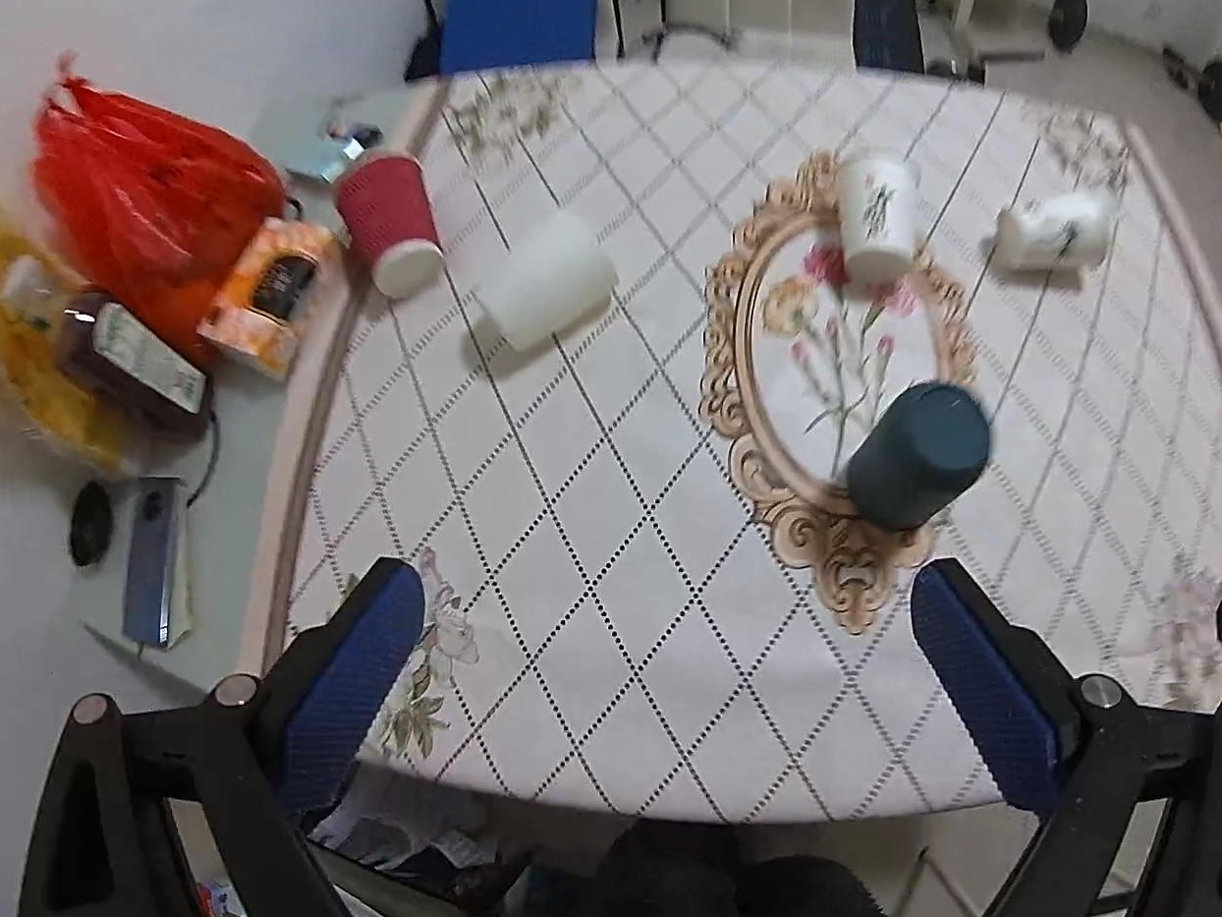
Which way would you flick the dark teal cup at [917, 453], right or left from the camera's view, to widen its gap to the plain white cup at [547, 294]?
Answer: right
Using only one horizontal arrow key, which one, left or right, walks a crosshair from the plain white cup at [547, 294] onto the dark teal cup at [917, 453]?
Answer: right
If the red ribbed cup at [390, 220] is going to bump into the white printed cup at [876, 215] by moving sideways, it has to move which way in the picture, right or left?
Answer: right
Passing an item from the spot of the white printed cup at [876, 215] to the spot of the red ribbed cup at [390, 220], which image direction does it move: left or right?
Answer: left
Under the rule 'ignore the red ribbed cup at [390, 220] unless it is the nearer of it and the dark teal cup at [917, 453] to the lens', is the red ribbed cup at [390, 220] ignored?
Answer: yes
